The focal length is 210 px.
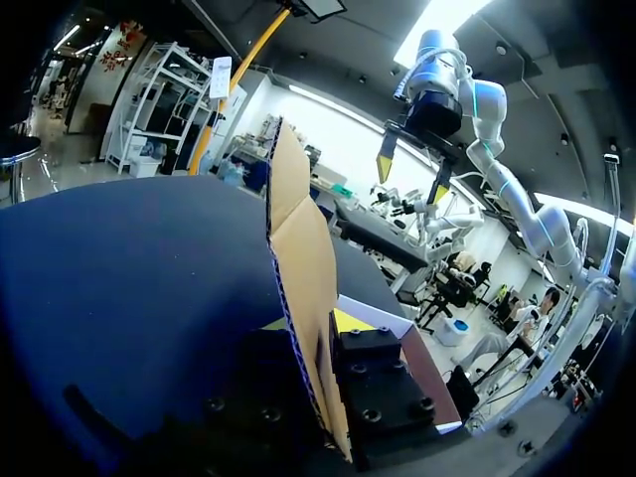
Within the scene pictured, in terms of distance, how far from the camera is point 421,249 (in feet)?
6.21

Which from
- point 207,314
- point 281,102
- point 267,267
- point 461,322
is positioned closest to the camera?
point 207,314

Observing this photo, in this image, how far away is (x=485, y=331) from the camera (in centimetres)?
304.8

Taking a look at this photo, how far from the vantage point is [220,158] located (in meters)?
4.04

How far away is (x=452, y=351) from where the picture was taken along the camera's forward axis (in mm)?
1859

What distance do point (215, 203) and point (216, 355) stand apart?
0.40 meters

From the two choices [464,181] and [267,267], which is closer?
[267,267]

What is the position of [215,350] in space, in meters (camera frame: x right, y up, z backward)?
(-0.092, -0.103, -0.146)

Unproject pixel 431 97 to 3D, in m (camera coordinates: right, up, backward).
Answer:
(0.153, 0.185, -0.213)

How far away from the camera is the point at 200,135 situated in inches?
123.85

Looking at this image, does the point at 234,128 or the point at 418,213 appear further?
the point at 234,128

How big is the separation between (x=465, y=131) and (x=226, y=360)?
16.186 ft

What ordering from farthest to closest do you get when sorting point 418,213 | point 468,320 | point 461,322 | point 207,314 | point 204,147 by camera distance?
point 468,320 > point 461,322 > point 418,213 > point 204,147 > point 207,314

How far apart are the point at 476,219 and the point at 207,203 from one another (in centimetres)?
159.1

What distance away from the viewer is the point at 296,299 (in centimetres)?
8.3

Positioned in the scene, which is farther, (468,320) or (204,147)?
(468,320)

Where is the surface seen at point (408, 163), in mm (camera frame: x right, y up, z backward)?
(2158, 1690, -4574)

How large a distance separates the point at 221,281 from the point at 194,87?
141.12 inches

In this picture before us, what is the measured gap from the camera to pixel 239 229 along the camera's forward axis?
404mm

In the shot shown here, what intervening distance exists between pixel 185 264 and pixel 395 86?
459.0 centimetres

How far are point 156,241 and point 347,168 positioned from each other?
4.75 metres

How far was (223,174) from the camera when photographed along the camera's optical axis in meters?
3.61

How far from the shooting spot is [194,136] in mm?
3075
